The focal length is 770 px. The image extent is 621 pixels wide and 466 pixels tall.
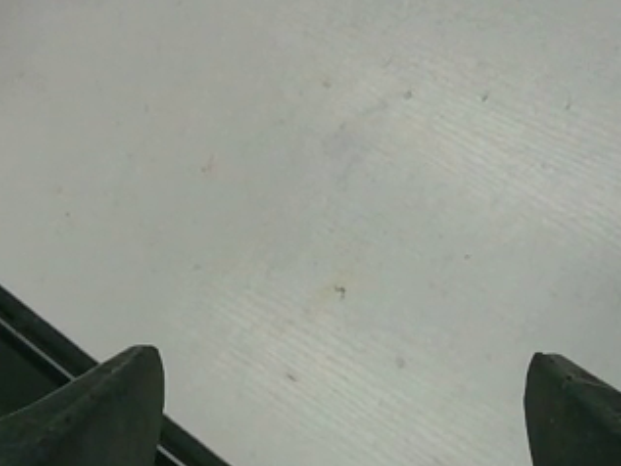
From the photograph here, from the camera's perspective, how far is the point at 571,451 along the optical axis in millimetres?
117

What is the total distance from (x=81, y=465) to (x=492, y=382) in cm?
26.7

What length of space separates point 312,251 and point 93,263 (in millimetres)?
135

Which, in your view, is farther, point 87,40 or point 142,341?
point 87,40

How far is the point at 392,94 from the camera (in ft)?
1.257

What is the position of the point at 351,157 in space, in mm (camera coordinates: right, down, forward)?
(21, -37, 387)

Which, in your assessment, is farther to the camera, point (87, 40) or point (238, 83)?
point (87, 40)

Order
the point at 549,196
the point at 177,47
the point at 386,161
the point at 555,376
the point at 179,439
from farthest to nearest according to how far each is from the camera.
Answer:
the point at 177,47
the point at 179,439
the point at 386,161
the point at 549,196
the point at 555,376

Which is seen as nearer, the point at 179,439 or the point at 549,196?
the point at 549,196

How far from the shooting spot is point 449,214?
0.364 metres

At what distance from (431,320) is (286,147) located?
0.385 ft

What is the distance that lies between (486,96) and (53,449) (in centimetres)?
30.5

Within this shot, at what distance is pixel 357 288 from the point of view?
0.377 meters

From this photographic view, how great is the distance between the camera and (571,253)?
339 mm

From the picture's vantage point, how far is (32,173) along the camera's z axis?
0.468 metres

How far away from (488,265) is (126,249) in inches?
7.93

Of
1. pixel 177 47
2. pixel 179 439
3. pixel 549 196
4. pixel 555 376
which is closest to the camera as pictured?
pixel 555 376

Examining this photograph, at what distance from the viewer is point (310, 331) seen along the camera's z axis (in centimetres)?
38.4

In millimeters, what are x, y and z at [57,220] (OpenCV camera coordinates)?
(-146, -7, 457)

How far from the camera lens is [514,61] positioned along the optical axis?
361 millimetres

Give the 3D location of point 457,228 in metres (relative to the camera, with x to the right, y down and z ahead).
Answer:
(0.069, -0.002, 0.361)

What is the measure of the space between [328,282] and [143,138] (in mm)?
139

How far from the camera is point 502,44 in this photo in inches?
14.36
